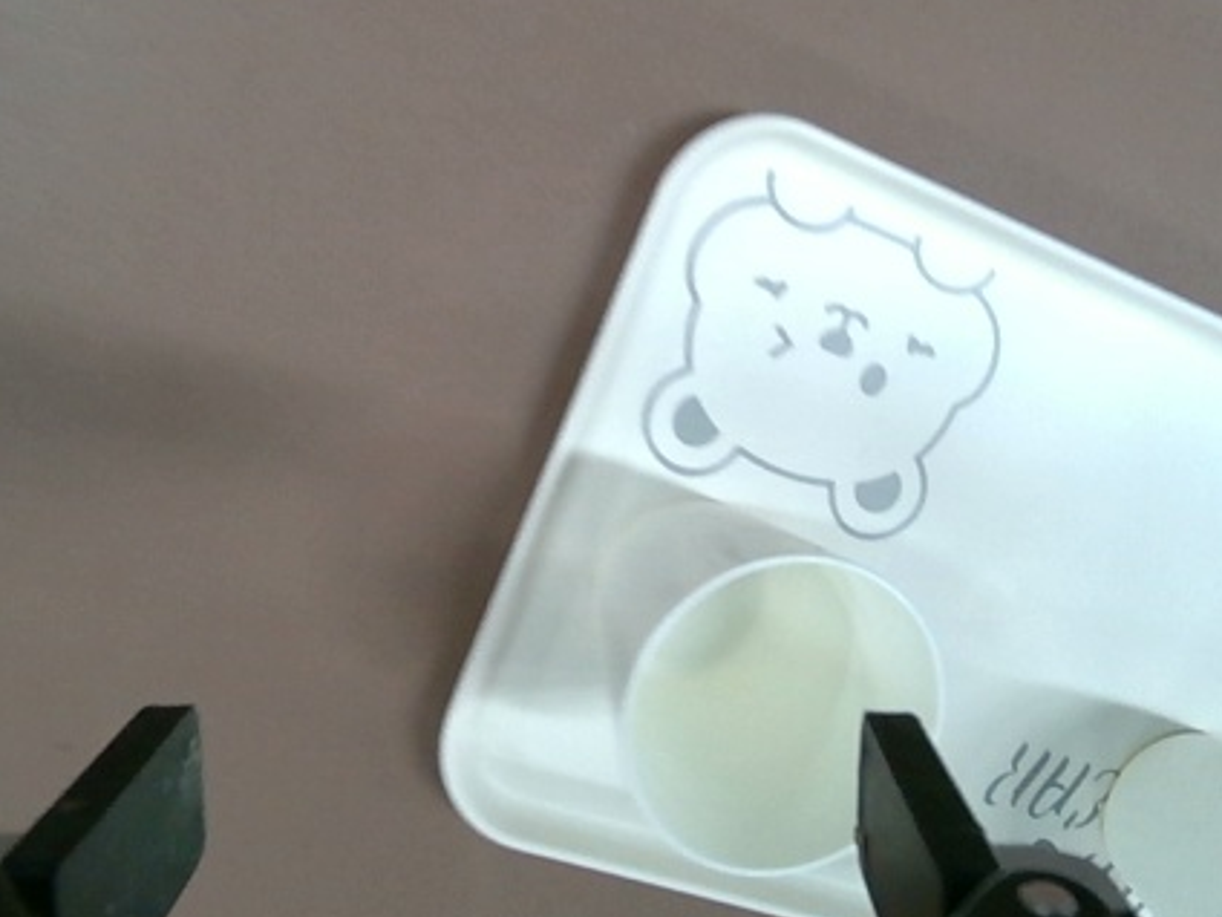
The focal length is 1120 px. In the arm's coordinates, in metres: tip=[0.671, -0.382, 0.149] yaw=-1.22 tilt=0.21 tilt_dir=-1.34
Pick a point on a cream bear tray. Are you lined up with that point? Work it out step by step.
Cream bear tray: at (1151, 523)
Spot straight below the gripper: (449, 514)
Offset right in the picture ≈ 0.221 m
Offset up in the picture ≈ -0.019 m
Picture right, in the arm's axes = (cos(yaw), sin(yaw)) = (cos(-1.22), sin(-1.22)) = (0.344, -0.939)
Picture up, in the arm's axes = (-sin(yaw), cos(yaw)) = (0.939, 0.344)
Move = offset right · picture right + offset up · picture up = 0.221 · (0.344, -0.939) + (-0.019) · (0.939, 0.344) = (0.058, -0.214) m
Target = tip + move = (0.671, -0.382) + (0.058, -0.214) = (0.729, -0.596) m
Length of the move = √(0.058² + (-0.214)²) = 0.222 m
Lined up (within 0.02 m)? 0.222 ≥ 0.02, so no
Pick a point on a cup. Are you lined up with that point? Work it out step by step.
Cup: at (1220, 834)
Spot straight below the gripper: (449, 514)
Offset right in the picture ≈ 0.218 m
Offset up in the picture ≈ -0.103 m
Picture right, in the arm's axes = (cos(yaw), sin(yaw)) = (cos(-1.22), sin(-1.22)) = (0.344, -0.939)
Picture up, in the arm's axes = (-sin(yaw), cos(yaw)) = (0.939, 0.344)
Move = offset right · picture right + offset up · picture up = 0.218 · (0.344, -0.939) + (-0.103) · (0.939, 0.344) = (-0.022, -0.240) m
Target = tip + move = (0.671, -0.382) + (-0.022, -0.240) = (0.649, -0.622) m
Length of the move = √((-0.022)² + (-0.240)²) = 0.241 m
Lined up (within 0.02 m)? 0.241 ≥ 0.02, so no
